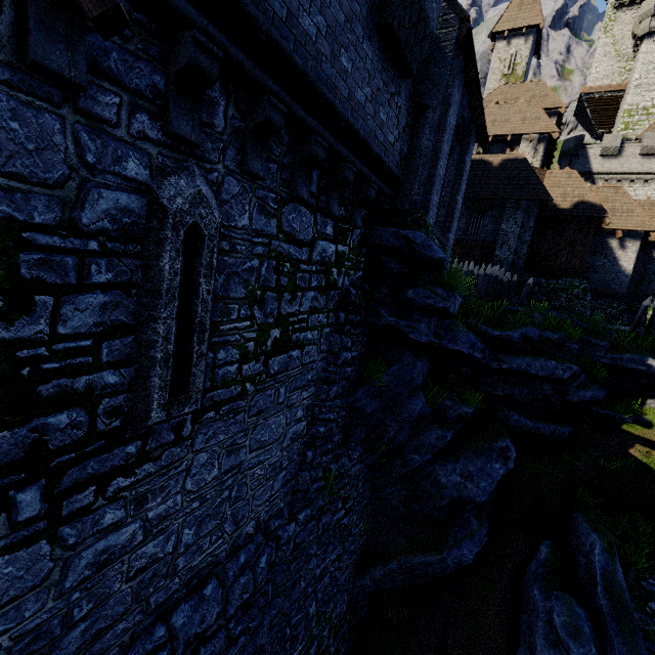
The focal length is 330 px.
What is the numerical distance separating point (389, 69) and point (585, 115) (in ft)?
167

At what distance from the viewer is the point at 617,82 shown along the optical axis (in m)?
37.4

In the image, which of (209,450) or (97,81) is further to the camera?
(209,450)

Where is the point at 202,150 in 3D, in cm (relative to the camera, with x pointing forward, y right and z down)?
(347, -133, -187)

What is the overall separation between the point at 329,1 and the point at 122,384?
5.11m

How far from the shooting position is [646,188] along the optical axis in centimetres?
3117

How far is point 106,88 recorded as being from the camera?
2641 millimetres

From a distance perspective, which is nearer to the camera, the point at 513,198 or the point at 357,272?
the point at 357,272

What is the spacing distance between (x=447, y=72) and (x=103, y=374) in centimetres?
841

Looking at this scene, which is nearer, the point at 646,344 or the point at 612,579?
the point at 612,579

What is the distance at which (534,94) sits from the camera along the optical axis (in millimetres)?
25688

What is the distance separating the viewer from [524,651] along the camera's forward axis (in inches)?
343

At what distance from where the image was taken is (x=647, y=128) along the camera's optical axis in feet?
111

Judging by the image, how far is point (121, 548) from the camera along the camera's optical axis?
3.70 m

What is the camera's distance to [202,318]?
3787 mm

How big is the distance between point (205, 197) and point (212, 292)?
3.41ft

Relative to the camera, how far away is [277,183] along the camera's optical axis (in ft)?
15.0

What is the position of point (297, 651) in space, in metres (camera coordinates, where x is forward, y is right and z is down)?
(7.34, -0.68, 7.26)

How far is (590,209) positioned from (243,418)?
2336cm

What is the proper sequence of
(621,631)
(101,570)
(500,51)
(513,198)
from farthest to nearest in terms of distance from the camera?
1. (500,51)
2. (513,198)
3. (621,631)
4. (101,570)

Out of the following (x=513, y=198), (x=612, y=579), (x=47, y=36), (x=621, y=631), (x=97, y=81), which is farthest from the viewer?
(x=513, y=198)

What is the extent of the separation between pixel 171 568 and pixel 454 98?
12836mm

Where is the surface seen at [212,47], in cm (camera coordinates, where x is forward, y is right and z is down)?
(296, -104, -253)
